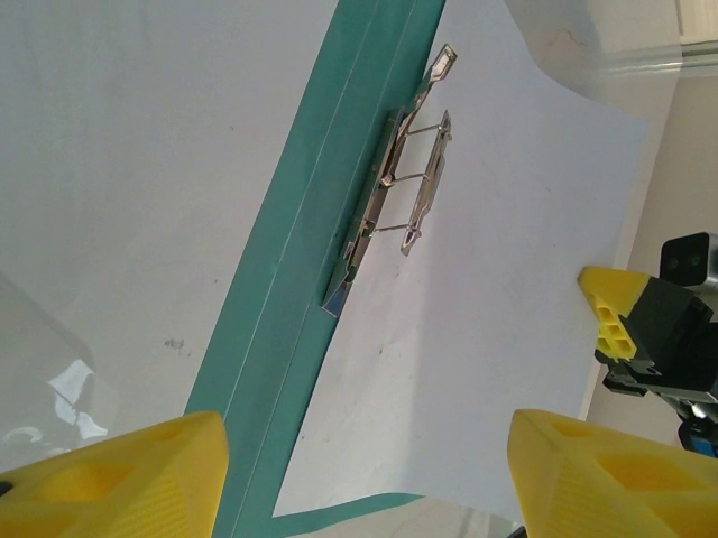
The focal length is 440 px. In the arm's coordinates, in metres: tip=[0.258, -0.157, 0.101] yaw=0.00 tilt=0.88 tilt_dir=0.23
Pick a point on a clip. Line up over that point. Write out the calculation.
Clip: pixel (383, 178)
Spot straight below the gripper: (173, 330)
Error right in the picture ≈ 0.097 m
Error up in the picture ≈ 0.044 m
Picture right, in the arm's axes = (cos(yaw), sin(yaw)) = (cos(0.00), sin(0.00)) = (1.000, 0.000)
Picture up, in the arm's axes = (-sin(yaw), cos(yaw)) = (0.000, 1.000)
Move = error right * picture right + error up * picture up = 0.097 * (1.000, 0.000) + 0.044 * (0.000, 1.000) = (0.097, 0.044) m
Target = tip + move = (0.258, -0.157) + (0.097, 0.044) = (0.355, -0.113) m
Distance to move = sqrt(0.097^2 + 0.044^2) = 0.107 m
Lined up before the move (within 0.02 m)? 0.107 >= 0.02, so no
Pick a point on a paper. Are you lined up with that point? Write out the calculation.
Paper: pixel (467, 331)
Spot straight below the gripper: (173, 330)
Error right in the picture ≈ 0.202 m
Error up in the picture ≈ -0.067 m
Picture right, in the arm's axes = (cos(yaw), sin(yaw)) = (cos(0.00), sin(0.00)) = (1.000, 0.000)
Picture up, in the arm's axes = (-sin(yaw), cos(yaw)) = (0.000, 1.000)
Move = error right * picture right + error up * picture up = 0.202 * (1.000, 0.000) + (-0.067) * (0.000, 1.000) = (0.202, -0.067) m
Target = tip + move = (0.258, -0.157) + (0.202, -0.067) = (0.460, -0.224) m
Distance to move = sqrt(0.202^2 + (-0.067)^2) = 0.213 m
Lined up (within 0.02 m)? 0.213 >= 0.02, so no
